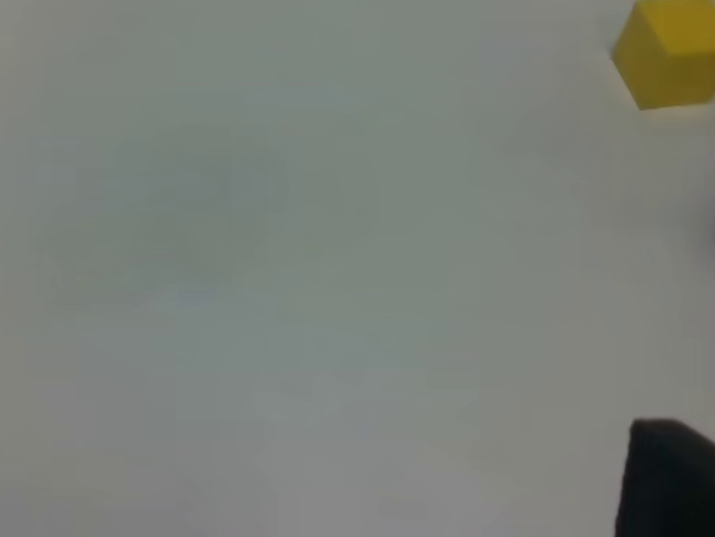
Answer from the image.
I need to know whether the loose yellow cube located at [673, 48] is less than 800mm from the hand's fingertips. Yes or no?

yes

